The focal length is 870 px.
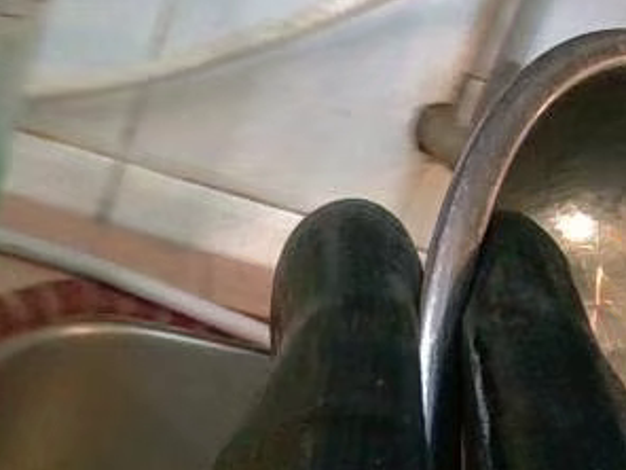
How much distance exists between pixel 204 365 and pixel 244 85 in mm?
146

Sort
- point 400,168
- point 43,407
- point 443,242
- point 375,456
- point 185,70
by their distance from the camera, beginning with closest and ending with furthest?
point 375,456
point 443,242
point 43,407
point 185,70
point 400,168

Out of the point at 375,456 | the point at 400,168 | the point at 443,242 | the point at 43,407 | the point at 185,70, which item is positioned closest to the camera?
the point at 375,456

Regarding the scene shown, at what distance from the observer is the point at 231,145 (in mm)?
457

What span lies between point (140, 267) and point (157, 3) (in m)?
0.132

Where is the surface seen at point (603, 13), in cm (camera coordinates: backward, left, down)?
(-46.8, -16.4, -12.5)

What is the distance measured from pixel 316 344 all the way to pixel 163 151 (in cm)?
39.1

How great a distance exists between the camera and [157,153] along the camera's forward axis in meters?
0.451

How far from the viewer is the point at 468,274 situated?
0.086m

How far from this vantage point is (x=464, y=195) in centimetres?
9.3

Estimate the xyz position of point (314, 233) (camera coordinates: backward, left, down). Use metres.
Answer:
(-0.092, 0.000, 0.000)

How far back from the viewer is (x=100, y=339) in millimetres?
380

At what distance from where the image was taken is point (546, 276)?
0.270 ft

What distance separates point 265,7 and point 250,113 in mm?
56

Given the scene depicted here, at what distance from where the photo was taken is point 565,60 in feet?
0.401

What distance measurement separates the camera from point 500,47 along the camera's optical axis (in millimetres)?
437

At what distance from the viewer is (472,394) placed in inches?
2.87

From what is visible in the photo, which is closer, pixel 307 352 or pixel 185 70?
pixel 307 352

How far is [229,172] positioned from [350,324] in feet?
1.300

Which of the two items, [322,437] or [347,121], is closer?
[322,437]

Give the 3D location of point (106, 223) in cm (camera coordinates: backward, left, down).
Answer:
(-45.8, 11.0, -0.6)

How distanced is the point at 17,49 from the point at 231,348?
0.634 feet

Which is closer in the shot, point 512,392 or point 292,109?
point 512,392
